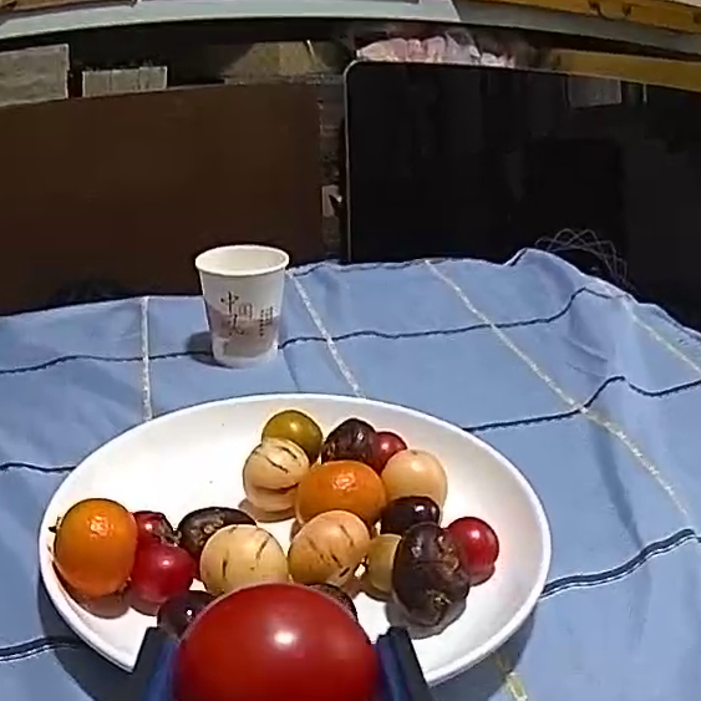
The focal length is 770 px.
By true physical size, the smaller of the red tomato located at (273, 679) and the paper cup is the red tomato.
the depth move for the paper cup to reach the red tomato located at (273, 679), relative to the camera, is closer
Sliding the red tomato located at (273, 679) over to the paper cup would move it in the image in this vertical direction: up.
